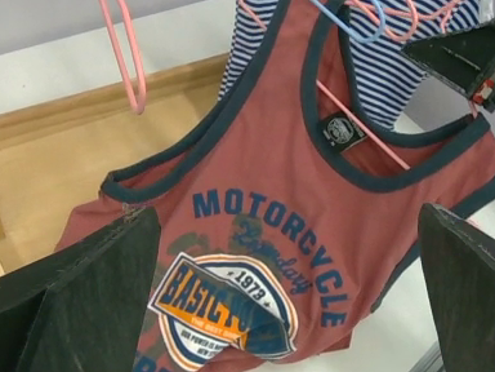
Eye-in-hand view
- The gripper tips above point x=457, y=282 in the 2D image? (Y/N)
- Y
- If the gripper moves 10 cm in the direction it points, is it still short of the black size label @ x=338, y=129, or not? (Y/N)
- Y
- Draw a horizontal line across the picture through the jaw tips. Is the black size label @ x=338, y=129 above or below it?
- above
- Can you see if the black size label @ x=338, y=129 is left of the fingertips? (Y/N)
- N
